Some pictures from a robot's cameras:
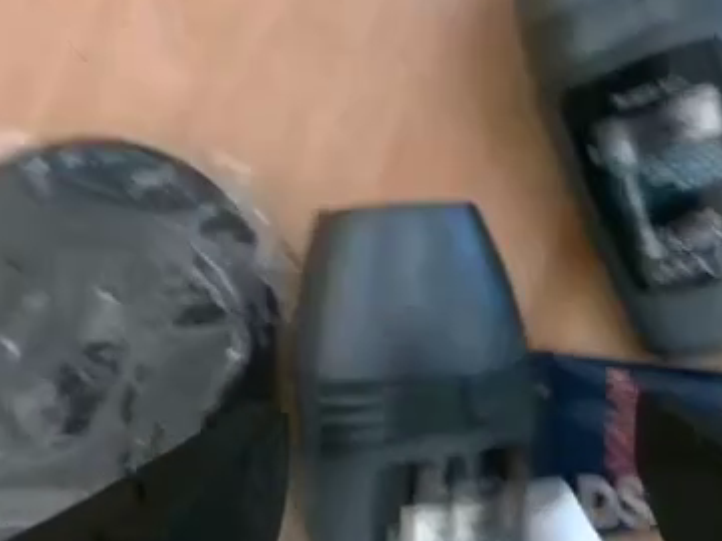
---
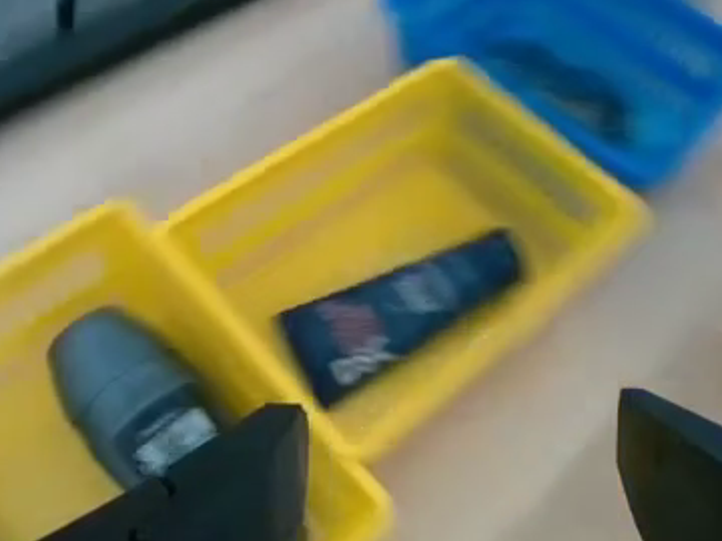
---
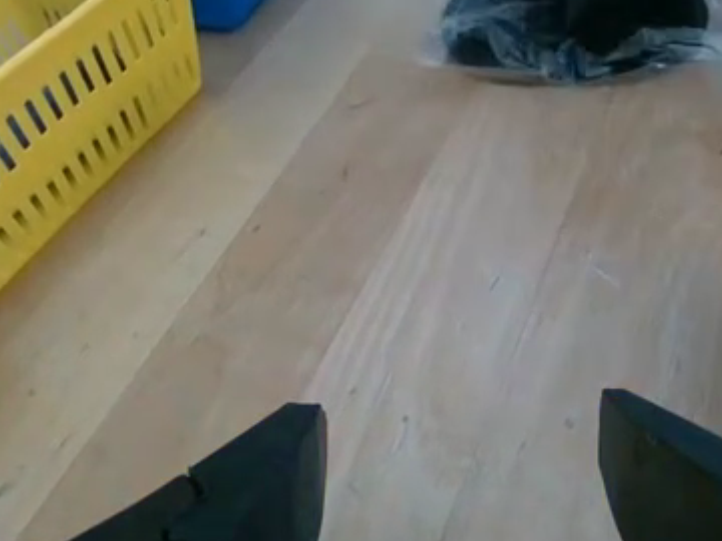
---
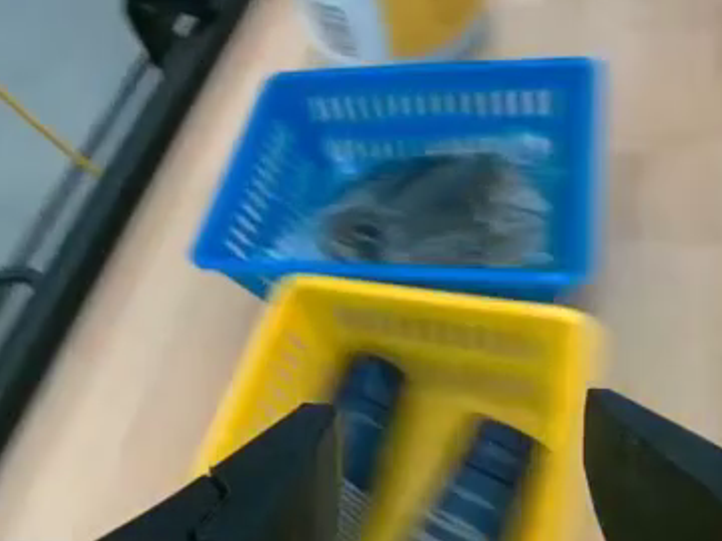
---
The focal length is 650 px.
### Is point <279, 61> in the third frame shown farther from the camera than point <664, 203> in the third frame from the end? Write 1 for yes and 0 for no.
0

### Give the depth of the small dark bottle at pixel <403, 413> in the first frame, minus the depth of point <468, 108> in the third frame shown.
-115 millimeters.

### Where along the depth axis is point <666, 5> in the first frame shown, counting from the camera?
Around 116 millimeters.

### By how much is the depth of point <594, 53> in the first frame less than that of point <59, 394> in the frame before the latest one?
48 millimeters.

